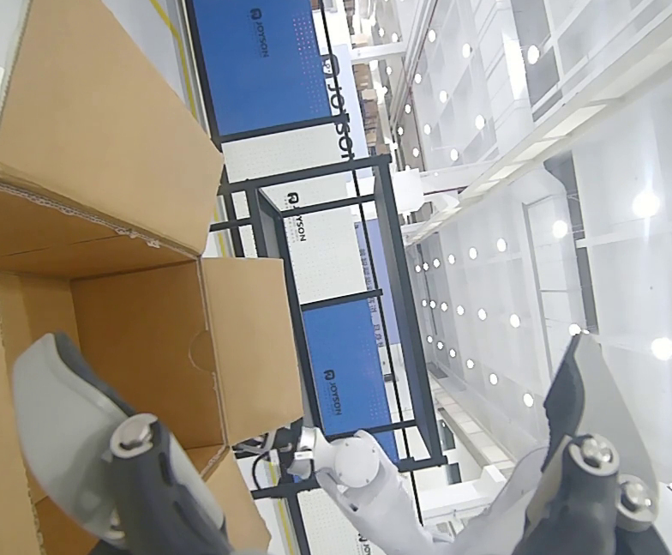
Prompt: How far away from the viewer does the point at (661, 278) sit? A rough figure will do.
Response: About 4.0 m.

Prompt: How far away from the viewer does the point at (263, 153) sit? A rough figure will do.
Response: About 3.6 m.

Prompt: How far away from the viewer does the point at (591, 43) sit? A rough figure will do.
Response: About 4.3 m.

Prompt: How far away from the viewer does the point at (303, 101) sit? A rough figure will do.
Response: About 3.6 m.

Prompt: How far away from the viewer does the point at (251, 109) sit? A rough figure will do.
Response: About 3.6 m.

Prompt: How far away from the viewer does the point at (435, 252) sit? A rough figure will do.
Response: About 7.0 m.

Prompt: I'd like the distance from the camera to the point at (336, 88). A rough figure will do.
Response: 3.6 m, roughly.

